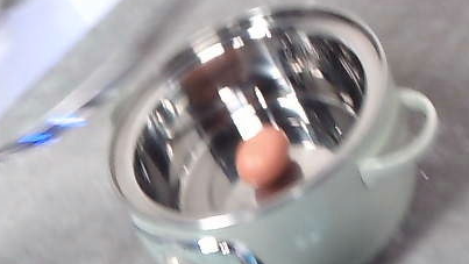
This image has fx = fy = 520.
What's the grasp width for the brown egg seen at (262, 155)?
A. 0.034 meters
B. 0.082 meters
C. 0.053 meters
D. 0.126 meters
C.
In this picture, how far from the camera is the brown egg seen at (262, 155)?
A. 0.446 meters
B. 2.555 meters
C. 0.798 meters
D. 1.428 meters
A.
